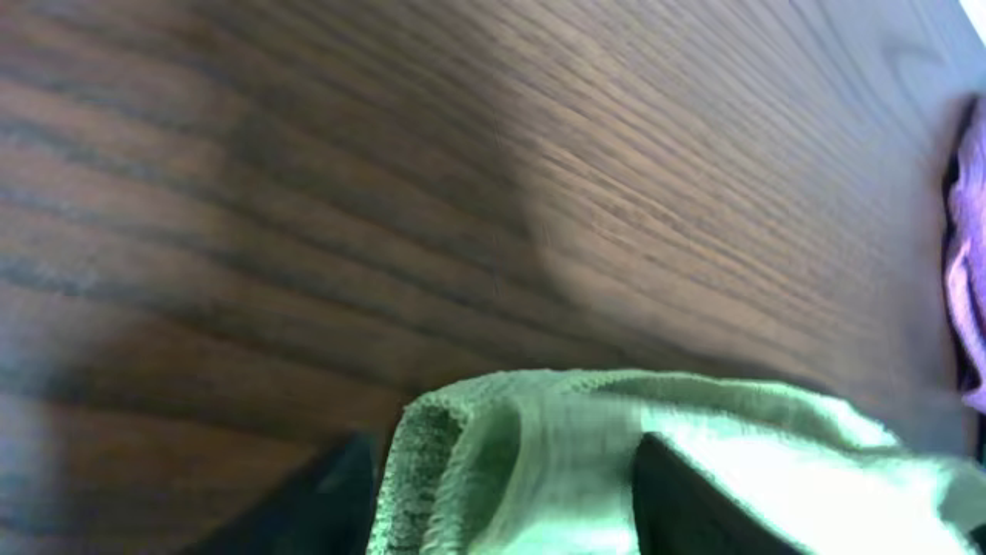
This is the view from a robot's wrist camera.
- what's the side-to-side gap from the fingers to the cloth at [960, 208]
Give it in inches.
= 12.1 right
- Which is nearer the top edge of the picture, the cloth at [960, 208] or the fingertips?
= the cloth at [960, 208]
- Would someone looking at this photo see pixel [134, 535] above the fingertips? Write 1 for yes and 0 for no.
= 0
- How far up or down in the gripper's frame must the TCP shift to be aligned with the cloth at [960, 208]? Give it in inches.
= 1.2 down
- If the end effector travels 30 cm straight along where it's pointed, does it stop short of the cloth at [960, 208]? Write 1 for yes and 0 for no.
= 0
